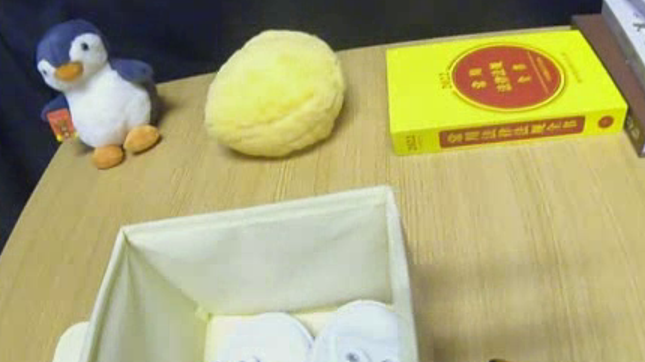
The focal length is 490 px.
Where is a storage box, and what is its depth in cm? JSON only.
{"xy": [255, 254], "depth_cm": 31.9}
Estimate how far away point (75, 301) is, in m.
0.47
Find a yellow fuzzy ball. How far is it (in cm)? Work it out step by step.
Position in the image: (275, 93)
Endpoints: (207, 94), (345, 94)
Size in pixels = 345 - 207 = 138 px
True size ≈ 15.3 cm
Depth = focal length * true size / size in pixels = 490 * 15.3 / 138 = 54.3 cm
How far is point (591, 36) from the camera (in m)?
0.58
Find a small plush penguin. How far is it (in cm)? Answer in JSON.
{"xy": [98, 93], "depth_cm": 58.2}
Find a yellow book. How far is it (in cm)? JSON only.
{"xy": [503, 89], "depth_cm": 53.0}
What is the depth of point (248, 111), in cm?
51.3
